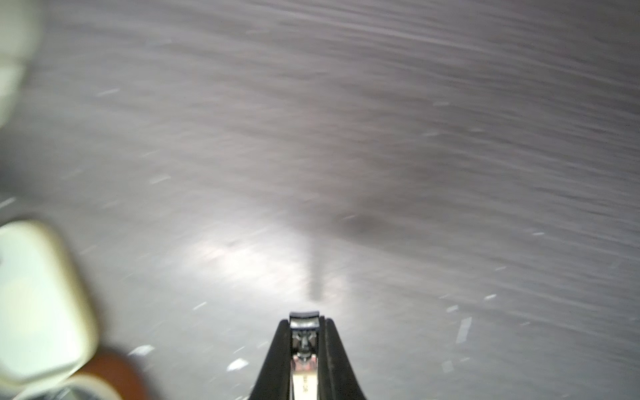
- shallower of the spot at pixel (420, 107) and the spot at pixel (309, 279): The spot at pixel (420, 107).
